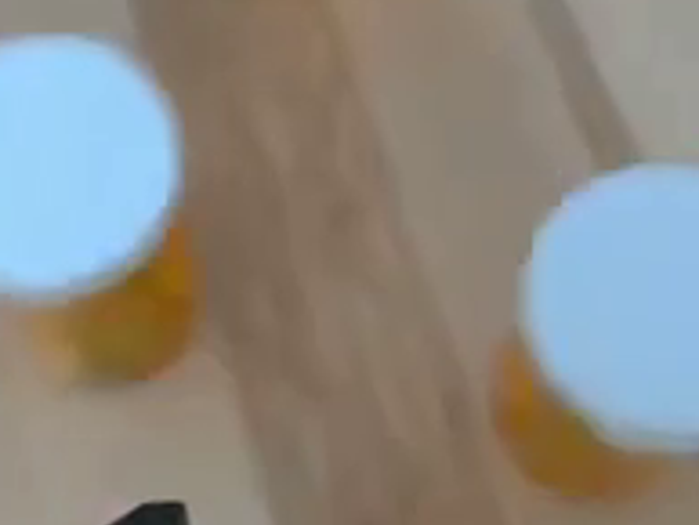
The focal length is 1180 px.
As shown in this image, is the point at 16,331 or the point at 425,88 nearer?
the point at 16,331

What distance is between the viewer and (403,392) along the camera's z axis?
244mm

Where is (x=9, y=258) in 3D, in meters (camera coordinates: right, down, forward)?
(-0.053, 0.000, 0.183)

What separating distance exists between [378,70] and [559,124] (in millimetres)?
43

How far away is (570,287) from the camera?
183mm

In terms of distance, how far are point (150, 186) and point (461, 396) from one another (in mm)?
88

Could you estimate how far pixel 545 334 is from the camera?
180 millimetres

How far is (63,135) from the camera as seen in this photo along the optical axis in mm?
191

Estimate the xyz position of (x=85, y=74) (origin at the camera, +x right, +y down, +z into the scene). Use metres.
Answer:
(-0.043, -0.031, 0.196)

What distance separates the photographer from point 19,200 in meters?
0.19

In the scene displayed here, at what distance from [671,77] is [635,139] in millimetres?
19

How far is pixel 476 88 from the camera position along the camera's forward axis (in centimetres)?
27.2

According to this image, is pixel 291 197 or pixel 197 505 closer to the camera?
pixel 197 505

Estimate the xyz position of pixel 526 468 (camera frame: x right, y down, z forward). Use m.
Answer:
(0.036, 0.042, 0.235)

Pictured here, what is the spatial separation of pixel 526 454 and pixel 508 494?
0.01m

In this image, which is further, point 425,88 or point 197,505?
point 425,88

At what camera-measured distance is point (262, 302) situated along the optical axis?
0.25 metres

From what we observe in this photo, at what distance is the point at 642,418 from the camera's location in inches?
6.91

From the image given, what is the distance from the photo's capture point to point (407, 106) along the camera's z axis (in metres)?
0.27

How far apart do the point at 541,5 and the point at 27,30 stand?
0.12 m

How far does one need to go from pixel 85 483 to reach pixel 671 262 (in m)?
0.12
